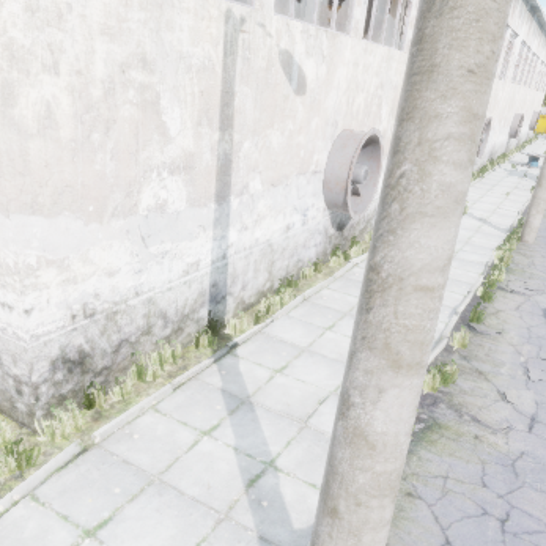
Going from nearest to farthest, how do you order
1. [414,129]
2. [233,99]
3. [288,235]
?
[414,129], [233,99], [288,235]

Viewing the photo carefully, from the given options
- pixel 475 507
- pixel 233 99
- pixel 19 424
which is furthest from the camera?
pixel 233 99

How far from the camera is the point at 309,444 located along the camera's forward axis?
670cm

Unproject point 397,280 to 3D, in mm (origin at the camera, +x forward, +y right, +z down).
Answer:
(2527, 623, 50)

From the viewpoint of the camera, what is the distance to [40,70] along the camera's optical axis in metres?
5.30

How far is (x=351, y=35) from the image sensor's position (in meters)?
11.8

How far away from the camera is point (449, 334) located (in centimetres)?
986

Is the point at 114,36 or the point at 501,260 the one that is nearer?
the point at 114,36

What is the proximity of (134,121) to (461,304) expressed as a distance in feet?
27.1

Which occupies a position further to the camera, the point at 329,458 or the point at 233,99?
the point at 233,99

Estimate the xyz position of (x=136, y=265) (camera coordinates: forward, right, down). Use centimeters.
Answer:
(722, -195, -8)

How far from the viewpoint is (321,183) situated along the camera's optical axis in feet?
39.8

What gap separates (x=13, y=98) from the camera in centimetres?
512

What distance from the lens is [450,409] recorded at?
7771 millimetres

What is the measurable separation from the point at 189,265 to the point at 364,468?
588 cm

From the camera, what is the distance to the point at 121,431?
6.60 m

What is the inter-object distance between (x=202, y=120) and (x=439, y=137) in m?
5.98

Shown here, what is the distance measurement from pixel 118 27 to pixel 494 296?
1039 centimetres

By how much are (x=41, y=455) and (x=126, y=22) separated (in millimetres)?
5278

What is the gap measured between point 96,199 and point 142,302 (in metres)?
1.83

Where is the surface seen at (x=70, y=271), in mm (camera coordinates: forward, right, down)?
(6211, -2494, 7)

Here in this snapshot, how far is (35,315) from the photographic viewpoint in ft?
19.4
